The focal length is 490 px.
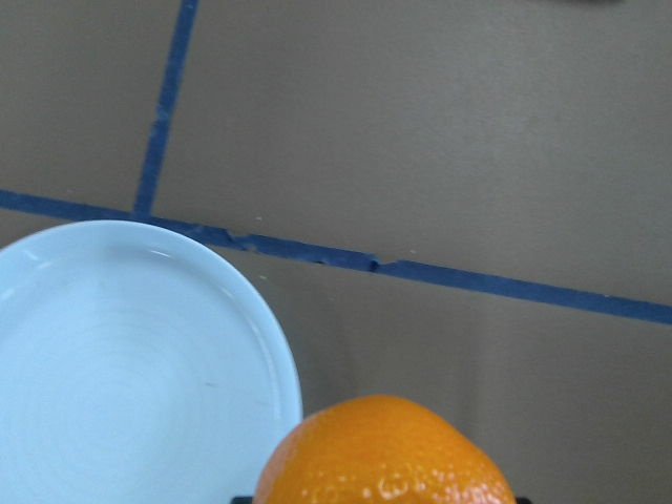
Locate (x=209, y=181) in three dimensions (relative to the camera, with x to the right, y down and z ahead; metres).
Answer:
(-0.069, -0.038, 0.263)

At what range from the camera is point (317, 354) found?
0.247m

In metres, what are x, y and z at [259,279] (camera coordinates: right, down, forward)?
(-0.040, 0.015, 0.253)

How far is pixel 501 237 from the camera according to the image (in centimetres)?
25.9

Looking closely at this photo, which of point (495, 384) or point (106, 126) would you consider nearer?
point (495, 384)

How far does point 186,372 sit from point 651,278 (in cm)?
24.6

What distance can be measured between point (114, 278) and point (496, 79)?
23.4 centimetres

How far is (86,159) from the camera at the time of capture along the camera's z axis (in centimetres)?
26.5

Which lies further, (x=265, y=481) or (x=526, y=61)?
(x=526, y=61)

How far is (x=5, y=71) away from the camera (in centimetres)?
27.4

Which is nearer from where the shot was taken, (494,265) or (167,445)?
(167,445)

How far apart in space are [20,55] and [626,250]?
35.4cm

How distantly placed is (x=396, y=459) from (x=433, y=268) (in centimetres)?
13.5

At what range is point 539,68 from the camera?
0.913 ft

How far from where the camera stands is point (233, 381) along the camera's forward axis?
0.786ft

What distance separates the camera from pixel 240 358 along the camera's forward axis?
0.790ft

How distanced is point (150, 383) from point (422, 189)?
17.2cm

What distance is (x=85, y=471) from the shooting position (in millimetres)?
233

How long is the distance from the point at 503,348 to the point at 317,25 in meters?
0.207

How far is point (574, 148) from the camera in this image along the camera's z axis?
269 mm

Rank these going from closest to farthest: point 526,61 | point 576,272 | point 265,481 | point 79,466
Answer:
point 265,481 → point 79,466 → point 576,272 → point 526,61

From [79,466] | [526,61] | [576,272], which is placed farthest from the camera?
[526,61]

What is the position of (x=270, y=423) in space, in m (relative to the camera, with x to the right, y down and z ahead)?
(-0.032, 0.084, 0.235)
